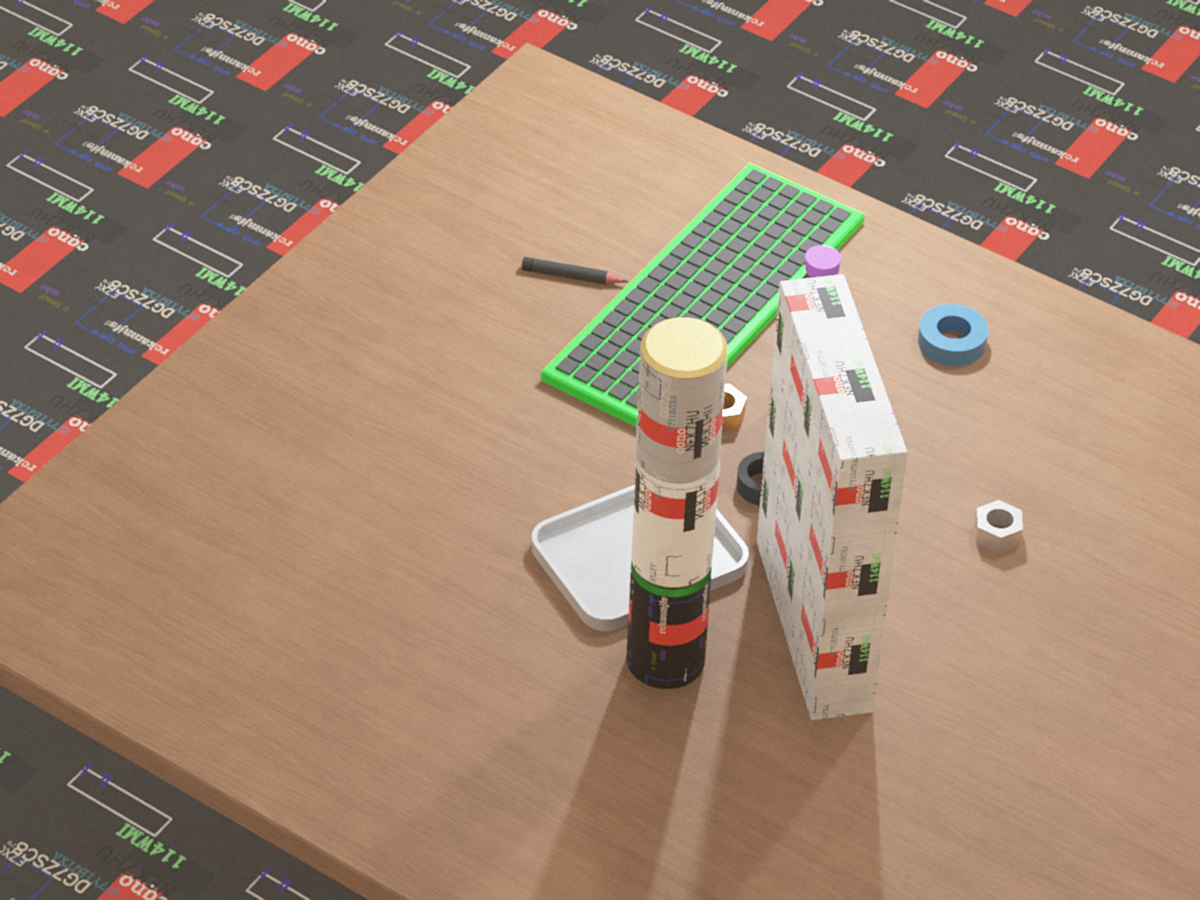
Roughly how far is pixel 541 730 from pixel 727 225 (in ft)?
2.078

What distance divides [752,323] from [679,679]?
1.443 ft

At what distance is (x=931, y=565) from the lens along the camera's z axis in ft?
9.268

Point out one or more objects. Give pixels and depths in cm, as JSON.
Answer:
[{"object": "keyboard", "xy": [705, 283], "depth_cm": 304.6}, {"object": "box", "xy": [829, 495], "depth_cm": 253.2}]

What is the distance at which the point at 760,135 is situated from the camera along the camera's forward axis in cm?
438.3

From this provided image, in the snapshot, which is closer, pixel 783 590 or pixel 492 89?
pixel 783 590

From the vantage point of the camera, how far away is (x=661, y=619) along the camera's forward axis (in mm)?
2652

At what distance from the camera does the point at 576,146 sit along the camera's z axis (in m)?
3.206

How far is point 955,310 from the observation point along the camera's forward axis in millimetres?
3026

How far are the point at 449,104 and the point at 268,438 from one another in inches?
61.80

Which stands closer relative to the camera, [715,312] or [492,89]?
[715,312]

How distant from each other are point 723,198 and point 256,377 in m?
0.492

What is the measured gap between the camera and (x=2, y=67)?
4441 millimetres

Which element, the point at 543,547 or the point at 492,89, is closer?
the point at 543,547

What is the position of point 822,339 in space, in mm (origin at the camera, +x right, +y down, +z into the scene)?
(175, -87, 2573)

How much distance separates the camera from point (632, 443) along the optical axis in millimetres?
2919

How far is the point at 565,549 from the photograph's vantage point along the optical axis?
282.2cm

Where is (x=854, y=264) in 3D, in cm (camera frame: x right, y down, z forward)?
(24.1, -17.5, 309.5)
